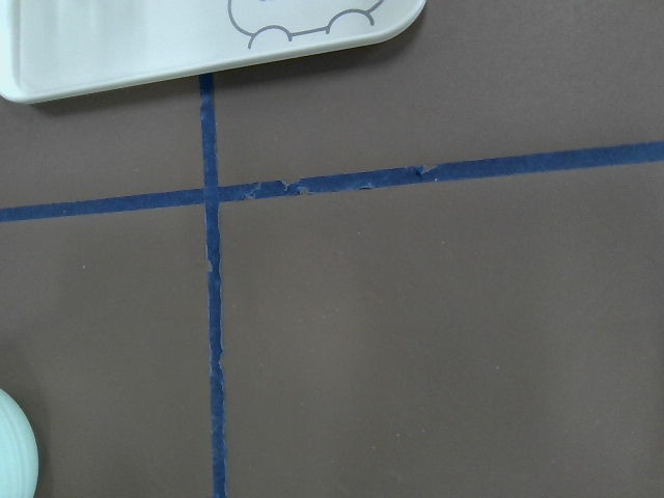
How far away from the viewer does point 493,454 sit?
253 mm

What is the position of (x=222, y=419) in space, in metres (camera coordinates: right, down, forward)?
(-0.068, 0.106, 0.296)

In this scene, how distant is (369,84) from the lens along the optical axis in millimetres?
278

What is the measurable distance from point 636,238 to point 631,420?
9.0 cm

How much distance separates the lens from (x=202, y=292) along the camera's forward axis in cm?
30.3

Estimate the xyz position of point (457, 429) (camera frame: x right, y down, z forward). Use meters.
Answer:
(0.067, 0.098, 0.258)

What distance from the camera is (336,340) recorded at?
278mm

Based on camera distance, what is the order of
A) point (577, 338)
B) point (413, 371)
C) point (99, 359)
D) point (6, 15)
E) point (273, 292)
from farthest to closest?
point (6, 15) > point (99, 359) > point (273, 292) > point (413, 371) > point (577, 338)

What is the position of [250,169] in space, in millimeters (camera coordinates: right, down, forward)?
(-51, -48, 297)

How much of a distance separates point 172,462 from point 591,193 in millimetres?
292

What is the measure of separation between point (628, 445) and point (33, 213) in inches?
15.54

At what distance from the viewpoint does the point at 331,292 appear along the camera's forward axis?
0.919 ft

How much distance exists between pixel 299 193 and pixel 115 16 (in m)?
0.18

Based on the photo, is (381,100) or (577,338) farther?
(381,100)

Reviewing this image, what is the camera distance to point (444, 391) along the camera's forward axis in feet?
0.85

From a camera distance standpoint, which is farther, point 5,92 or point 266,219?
point 5,92

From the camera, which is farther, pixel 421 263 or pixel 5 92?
pixel 5 92

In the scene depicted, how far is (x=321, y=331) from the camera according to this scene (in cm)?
28.1

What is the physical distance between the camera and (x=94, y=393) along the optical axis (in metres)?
0.32

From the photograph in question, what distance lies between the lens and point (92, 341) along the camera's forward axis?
0.32 metres

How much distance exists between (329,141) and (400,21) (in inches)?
3.00

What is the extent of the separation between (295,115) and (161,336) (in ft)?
0.54

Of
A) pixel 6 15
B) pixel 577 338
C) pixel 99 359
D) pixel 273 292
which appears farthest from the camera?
pixel 6 15
